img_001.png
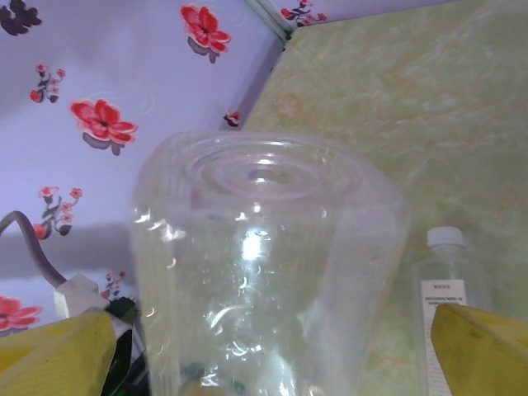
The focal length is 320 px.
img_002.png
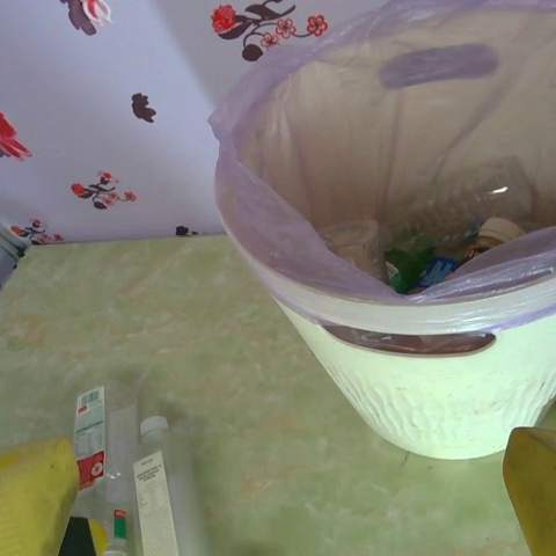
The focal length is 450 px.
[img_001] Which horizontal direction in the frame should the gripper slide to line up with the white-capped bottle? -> right
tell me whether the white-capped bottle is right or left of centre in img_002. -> left
